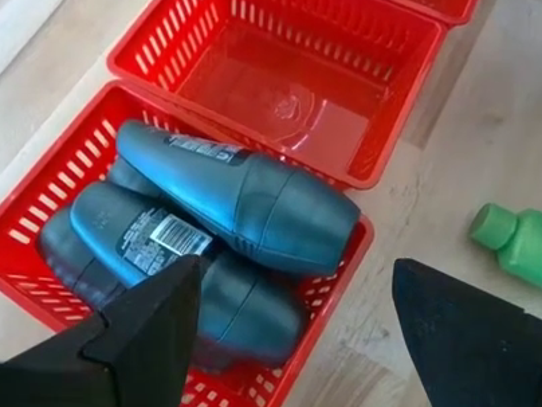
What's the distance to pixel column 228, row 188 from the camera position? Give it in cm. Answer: Approx. 17.8cm.
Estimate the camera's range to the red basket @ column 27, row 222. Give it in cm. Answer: Approx. 21.8cm.
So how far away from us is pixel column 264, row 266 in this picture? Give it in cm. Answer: Approx. 19.9cm.
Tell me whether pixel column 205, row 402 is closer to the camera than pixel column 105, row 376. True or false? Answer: False.
